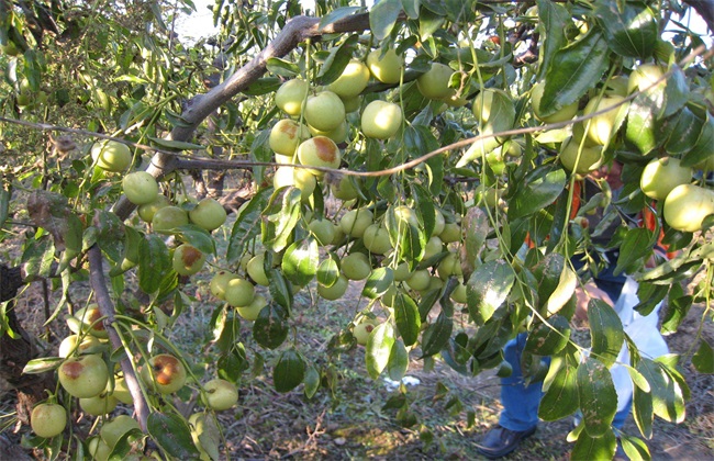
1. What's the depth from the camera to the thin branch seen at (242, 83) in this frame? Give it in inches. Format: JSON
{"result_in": 28.7}
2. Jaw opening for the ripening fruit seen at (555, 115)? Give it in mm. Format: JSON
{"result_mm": 33}
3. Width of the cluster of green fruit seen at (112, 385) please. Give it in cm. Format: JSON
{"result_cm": 14.0}
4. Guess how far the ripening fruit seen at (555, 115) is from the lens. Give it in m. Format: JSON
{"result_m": 0.588}
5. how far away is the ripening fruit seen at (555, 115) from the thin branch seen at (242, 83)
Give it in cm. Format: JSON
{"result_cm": 28.6}
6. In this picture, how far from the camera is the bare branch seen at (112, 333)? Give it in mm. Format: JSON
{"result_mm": 730}
